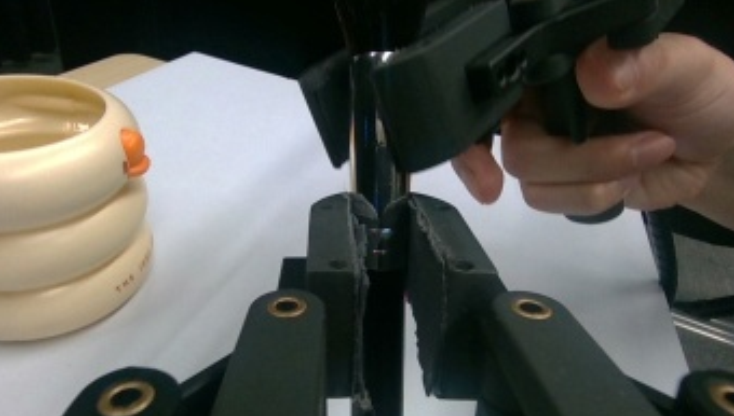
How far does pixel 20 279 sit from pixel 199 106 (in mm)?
285

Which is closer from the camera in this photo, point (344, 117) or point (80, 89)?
point (344, 117)

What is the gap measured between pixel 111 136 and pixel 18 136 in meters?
0.08

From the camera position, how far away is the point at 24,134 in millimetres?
236

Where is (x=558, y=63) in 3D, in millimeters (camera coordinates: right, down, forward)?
(47, -36, 119)

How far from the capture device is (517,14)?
11.1 cm

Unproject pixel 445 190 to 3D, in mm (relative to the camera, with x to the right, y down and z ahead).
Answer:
(65, -14, 394)

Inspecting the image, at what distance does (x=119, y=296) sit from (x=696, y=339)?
1.43 metres

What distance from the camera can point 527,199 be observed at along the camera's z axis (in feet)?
0.65

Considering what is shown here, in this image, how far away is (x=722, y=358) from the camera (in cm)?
121.9

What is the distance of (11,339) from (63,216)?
0.234 ft

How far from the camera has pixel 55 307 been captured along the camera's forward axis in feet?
0.67

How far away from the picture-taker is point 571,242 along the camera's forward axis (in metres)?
0.37

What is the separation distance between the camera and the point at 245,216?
320 millimetres

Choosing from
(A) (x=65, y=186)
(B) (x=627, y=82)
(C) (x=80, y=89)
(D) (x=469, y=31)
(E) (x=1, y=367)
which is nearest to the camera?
(D) (x=469, y=31)

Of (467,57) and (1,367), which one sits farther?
(1,367)

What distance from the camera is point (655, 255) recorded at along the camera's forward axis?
37.0 centimetres
